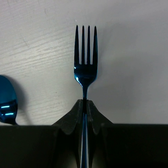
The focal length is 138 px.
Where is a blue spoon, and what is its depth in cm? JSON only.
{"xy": [0, 99], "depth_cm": 15.1}
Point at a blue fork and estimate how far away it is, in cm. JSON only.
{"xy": [85, 67], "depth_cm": 13.8}
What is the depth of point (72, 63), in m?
0.150
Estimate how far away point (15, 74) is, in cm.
15.3
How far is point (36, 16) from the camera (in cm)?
13.9
